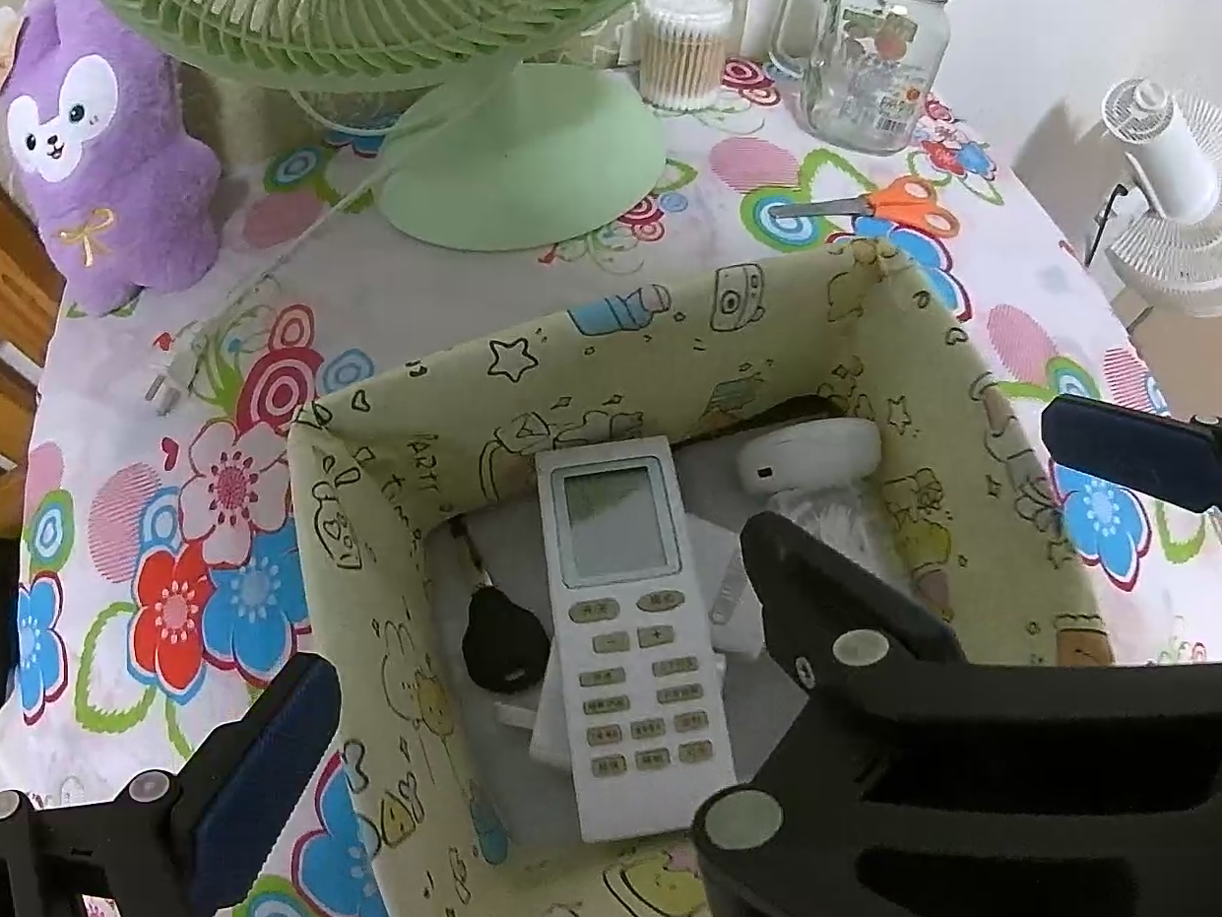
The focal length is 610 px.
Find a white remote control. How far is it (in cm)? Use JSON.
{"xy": [631, 632], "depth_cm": 16.8}
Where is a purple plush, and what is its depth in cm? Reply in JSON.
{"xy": [117, 183], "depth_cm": 22.5}
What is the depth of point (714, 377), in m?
0.192
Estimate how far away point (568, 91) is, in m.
0.313
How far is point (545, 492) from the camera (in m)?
0.189
